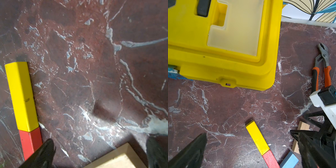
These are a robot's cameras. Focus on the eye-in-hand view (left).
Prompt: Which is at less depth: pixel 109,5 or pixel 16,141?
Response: Pixel 109,5

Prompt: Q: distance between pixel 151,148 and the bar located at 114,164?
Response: 0.037 metres

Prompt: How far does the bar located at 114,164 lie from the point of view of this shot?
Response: 0.097 metres

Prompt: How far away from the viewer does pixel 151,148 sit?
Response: 0.080 metres

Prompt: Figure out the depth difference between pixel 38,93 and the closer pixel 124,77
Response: 0.071 metres

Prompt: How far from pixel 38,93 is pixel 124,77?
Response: 0.124 metres

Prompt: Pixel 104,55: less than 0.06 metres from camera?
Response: No

